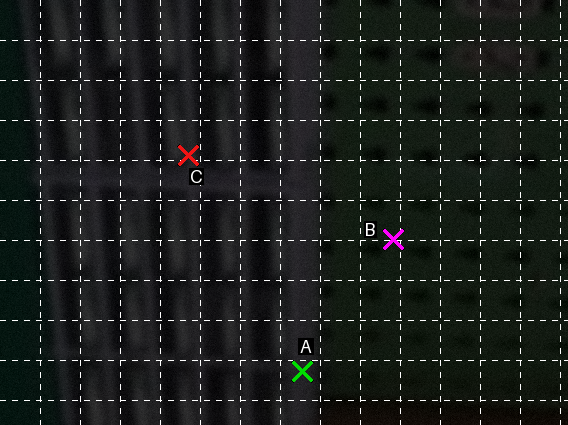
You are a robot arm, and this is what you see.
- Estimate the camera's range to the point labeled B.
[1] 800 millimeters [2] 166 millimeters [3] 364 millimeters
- [1] 800 millimeters
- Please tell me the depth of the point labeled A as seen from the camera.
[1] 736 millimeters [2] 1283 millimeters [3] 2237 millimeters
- [1] 736 millimeters
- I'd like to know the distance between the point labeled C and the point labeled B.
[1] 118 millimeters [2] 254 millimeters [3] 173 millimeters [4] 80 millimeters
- [2] 254 millimeters
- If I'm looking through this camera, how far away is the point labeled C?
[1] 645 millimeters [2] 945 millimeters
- [1] 645 millimeters
